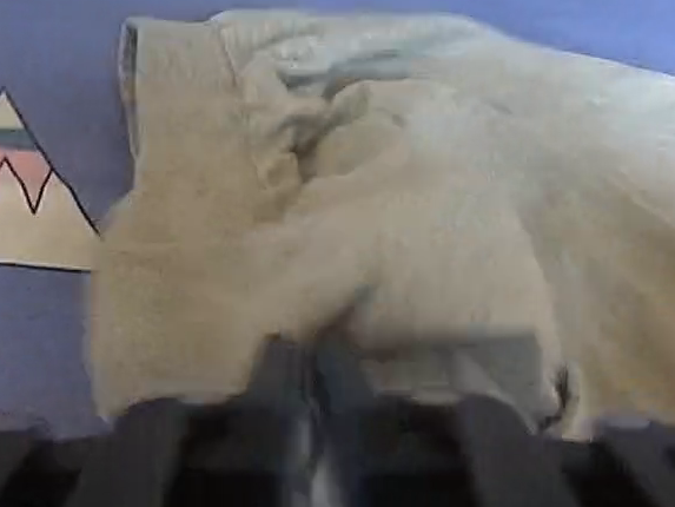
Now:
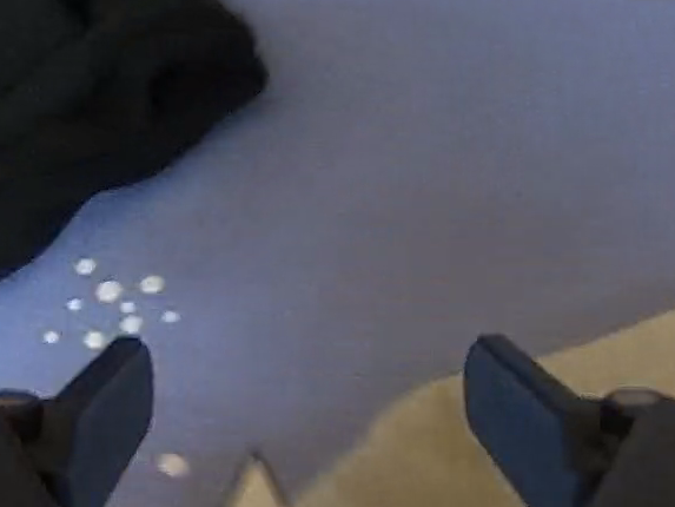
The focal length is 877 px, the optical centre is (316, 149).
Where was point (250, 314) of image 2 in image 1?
[2, 35]
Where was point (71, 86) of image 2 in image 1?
out of view
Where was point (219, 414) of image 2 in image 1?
out of view
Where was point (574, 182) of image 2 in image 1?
out of view
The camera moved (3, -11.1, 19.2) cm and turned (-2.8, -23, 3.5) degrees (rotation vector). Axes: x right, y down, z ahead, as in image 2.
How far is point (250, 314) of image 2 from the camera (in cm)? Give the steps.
Same point in image 1: (2, 35)
Lens distortion: too large to triangulate
Estimated depth ≈ 22.2 cm
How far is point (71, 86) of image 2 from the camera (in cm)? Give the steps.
Same point in image 1: out of view, so can't triangulate
Estimated depth ≈ 24.7 cm
